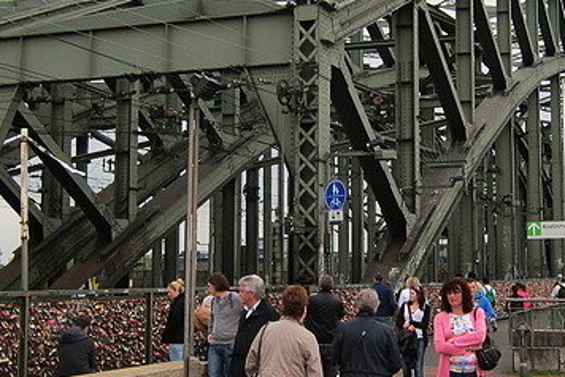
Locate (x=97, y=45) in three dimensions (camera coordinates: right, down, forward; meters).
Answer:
(-3.81, -2.97, 22.66)

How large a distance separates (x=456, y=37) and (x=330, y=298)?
21.2m

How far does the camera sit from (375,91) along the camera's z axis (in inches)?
1414

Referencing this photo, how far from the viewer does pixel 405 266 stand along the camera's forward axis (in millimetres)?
23740

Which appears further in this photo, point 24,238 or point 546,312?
point 546,312

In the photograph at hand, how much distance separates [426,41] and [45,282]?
42.2 feet

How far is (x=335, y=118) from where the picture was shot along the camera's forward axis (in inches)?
1542

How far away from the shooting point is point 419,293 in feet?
52.3

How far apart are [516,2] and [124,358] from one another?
25.1 meters

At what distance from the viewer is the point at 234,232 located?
38434 millimetres

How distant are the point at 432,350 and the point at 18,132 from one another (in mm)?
13179

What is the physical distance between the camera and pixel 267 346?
7.82m

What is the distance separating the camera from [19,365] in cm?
1208

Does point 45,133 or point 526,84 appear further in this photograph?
point 526,84

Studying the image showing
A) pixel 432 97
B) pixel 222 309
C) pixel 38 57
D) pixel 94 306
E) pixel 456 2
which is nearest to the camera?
pixel 222 309

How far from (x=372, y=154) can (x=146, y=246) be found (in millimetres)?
10398

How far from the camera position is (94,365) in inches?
472

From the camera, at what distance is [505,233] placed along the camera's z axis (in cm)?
3689

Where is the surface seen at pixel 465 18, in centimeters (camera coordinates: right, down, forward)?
(516, -481, 3053)

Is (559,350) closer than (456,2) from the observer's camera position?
Yes

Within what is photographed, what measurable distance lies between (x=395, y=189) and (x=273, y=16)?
17.2 feet

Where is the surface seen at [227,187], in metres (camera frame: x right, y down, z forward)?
(-1.88, -0.03, 37.80)

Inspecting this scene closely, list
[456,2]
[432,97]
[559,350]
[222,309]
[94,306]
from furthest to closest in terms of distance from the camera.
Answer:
[432,97] > [456,2] > [559,350] > [94,306] > [222,309]
